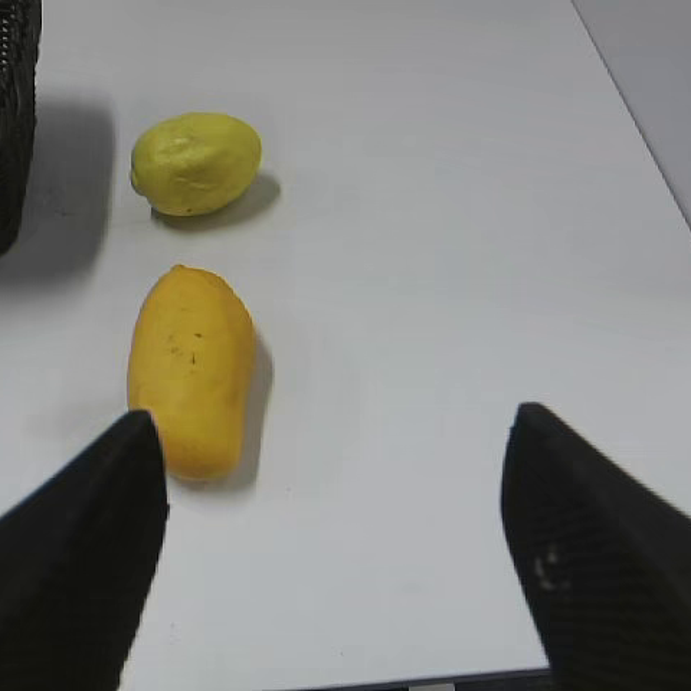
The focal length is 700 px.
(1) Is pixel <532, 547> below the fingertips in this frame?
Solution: Yes.
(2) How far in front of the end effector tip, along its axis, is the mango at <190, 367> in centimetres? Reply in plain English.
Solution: The approach depth from the fingertips to the mango at <190, 367> is about 20.0 centimetres.
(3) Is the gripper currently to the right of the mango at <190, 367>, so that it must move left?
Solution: Yes.
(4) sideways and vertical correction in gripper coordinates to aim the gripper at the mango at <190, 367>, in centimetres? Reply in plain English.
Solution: The in-plane displacement from the gripper axis to the mango at <190, 367> amounts to 6.7 centimetres left and 8.8 centimetres down.
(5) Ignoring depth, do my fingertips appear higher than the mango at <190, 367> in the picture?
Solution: No.
